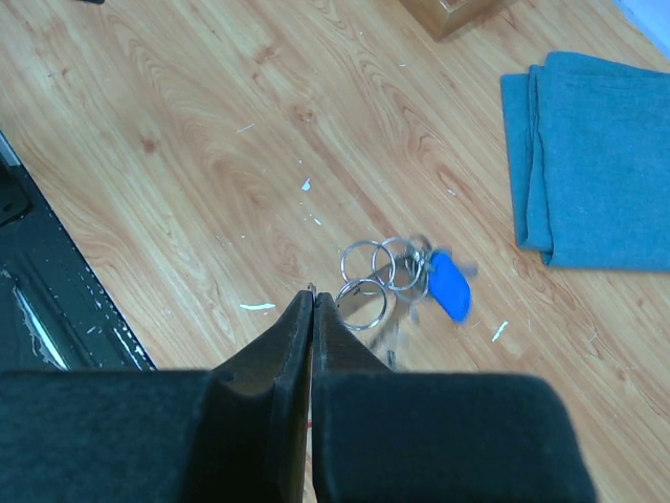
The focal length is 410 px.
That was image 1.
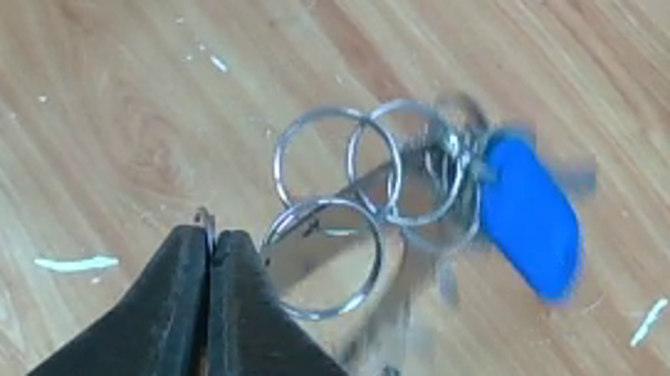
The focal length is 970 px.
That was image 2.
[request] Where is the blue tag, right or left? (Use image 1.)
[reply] right
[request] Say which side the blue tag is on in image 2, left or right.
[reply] right
